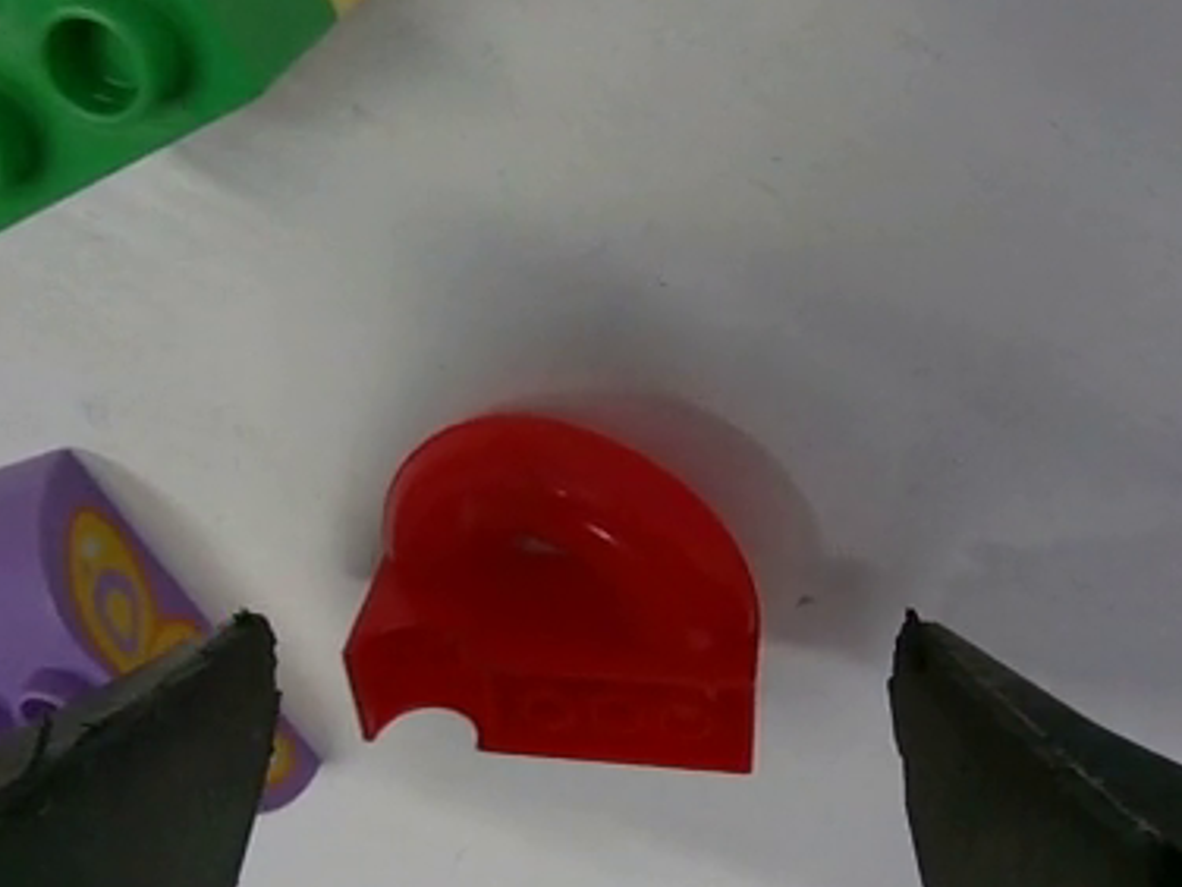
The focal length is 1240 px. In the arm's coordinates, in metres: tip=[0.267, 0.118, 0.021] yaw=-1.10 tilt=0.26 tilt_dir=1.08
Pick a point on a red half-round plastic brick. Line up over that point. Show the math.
Red half-round plastic brick: pixel (567, 580)
Spot straight below the gripper: (578, 646)
Gap right in the image ≈ -0.002 m
Gap up in the image ≈ 0.008 m
Image right, in the arm's axes = (cos(yaw), sin(yaw)) = (cos(-1.10), sin(-1.10)) = (0.454, -0.891)
Image up, in the arm's axes = (-sin(yaw), cos(yaw)) = (0.891, 0.454)
Move = gap right * image right + gap up * image up = -0.002 * (0.454, -0.891) + 0.008 * (0.891, 0.454) = (0.006, 0.005) m
Goal = tip + move = (0.267, 0.118) + (0.006, 0.005) = (0.273, 0.123) m
Distance to move = sqrt(0.006^2 + 0.005^2) = 0.008 m
Lined up to begin with (within 0.02 m)? 0.008 < 0.02, so yes
